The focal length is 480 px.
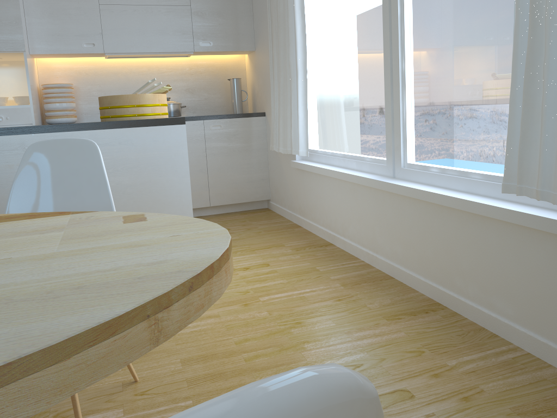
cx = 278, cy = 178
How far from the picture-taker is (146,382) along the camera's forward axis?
176 centimetres

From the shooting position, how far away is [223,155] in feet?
14.9

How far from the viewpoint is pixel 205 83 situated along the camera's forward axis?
4984mm

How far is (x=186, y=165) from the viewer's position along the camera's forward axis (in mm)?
2634

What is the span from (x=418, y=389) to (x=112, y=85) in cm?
406

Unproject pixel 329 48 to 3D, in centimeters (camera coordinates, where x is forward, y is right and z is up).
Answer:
(339, 36, 91)

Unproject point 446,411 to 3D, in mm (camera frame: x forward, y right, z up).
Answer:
(1495, 521, -724)

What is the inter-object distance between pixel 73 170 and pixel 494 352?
1701mm

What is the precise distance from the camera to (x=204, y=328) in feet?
7.15

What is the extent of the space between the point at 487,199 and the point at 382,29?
1.22m

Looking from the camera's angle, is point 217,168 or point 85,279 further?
point 217,168

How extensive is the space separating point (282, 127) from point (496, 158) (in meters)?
2.02

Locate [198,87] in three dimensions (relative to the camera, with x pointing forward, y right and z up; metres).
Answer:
(4.96, -0.83, 0.93)

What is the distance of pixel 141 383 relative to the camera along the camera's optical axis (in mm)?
1755

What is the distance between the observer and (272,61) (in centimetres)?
408

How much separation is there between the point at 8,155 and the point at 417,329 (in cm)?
207

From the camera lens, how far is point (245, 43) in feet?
15.4

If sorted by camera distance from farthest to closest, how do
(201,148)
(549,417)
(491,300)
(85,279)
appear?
1. (201,148)
2. (491,300)
3. (549,417)
4. (85,279)

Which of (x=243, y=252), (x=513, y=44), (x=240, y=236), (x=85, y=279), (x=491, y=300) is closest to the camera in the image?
(x=85, y=279)

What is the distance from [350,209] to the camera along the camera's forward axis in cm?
312

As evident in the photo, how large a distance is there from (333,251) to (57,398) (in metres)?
2.81

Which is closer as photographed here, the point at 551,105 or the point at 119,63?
the point at 551,105

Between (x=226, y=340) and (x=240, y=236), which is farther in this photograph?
(x=240, y=236)
